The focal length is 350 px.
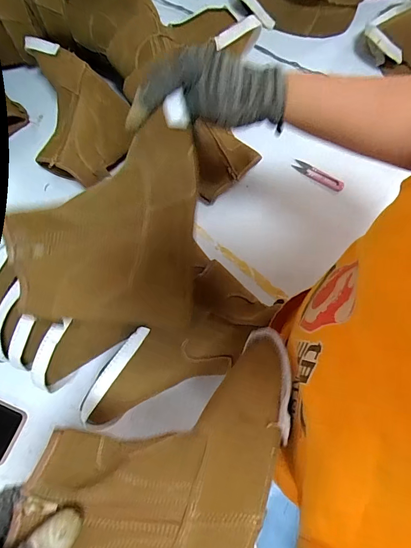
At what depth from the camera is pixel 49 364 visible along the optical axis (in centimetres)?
45.5

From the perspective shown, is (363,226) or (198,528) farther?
(363,226)

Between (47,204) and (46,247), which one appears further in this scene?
(47,204)

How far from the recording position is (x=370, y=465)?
19.3 cm

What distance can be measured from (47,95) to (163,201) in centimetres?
58.5

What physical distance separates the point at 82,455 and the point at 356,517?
0.203 meters

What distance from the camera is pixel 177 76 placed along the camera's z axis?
1.104 ft

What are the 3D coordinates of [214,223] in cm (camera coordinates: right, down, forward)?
(1.7, -9.1, 64.0)

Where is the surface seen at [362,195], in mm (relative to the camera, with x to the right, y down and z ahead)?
(285, -143, 645)

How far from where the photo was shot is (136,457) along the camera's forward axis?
0.943 feet

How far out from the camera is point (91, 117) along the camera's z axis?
1.947ft

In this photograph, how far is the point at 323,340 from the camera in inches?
11.26

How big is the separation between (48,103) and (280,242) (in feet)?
1.812

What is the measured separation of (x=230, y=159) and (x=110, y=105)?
219mm

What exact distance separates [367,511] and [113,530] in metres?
0.169

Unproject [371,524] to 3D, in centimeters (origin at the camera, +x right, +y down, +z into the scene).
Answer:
(8.4, 12.7, 17.9)

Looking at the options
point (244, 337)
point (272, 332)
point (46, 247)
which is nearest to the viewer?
point (46, 247)

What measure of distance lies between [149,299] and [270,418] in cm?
14.8

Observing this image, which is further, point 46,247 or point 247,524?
point 46,247

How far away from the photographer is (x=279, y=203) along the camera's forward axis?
65.9 centimetres

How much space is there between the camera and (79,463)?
0.917ft

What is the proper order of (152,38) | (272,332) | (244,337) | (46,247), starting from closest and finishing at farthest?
(46,247) → (272,332) → (244,337) → (152,38)

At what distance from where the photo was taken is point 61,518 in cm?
23.8
